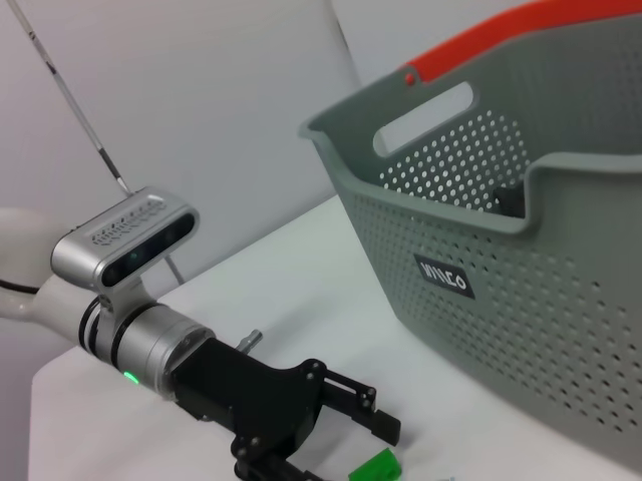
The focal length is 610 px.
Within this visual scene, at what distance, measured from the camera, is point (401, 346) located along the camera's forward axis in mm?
513

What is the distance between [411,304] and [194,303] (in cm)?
39.6

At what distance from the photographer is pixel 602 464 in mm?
340

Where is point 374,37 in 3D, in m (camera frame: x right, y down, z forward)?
(0.064, -0.278, 0.827)

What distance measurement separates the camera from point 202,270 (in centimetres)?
89.8

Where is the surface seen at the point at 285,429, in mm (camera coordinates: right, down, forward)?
(-25, 112, 364)

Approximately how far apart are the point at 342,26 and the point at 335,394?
627 mm

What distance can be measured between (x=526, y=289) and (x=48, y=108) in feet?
2.204

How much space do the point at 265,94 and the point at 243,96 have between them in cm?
3.3

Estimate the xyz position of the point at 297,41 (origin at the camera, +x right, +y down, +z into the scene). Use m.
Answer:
(-0.042, -0.287, 0.871)

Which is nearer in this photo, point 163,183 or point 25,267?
point 25,267

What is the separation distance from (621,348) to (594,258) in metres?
0.049

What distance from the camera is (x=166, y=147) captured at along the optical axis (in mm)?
835

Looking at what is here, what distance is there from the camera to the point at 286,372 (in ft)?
1.327

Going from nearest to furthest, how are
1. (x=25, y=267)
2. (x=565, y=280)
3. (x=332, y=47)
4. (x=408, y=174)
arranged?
(x=565, y=280), (x=25, y=267), (x=408, y=174), (x=332, y=47)

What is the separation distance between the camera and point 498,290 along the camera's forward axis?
1.077 feet

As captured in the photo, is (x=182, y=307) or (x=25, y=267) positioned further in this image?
(x=182, y=307)

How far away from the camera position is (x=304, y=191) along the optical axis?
3.059ft

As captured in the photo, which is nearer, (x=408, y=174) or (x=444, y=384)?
(x=444, y=384)

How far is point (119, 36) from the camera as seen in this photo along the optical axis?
77.7 cm

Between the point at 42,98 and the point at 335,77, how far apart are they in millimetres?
399

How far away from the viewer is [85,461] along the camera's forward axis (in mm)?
567

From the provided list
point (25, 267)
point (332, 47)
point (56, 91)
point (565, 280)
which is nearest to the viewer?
point (565, 280)
